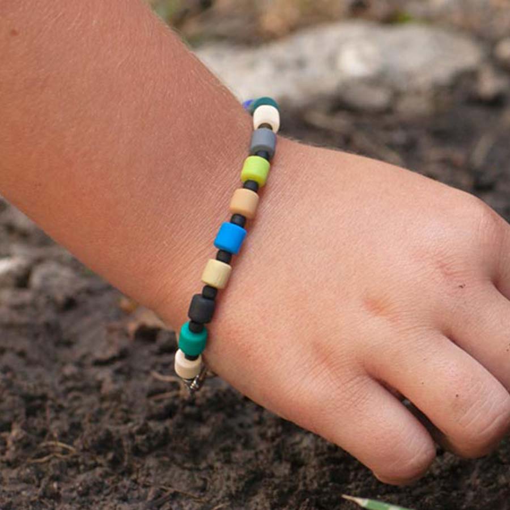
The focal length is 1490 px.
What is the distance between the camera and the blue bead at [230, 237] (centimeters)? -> approximately 30.0 cm
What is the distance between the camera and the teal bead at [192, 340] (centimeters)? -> approximately 30.1 cm
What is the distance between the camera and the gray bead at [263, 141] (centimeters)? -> approximately 31.3 cm
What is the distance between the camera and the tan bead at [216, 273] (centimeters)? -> approximately 29.8 cm
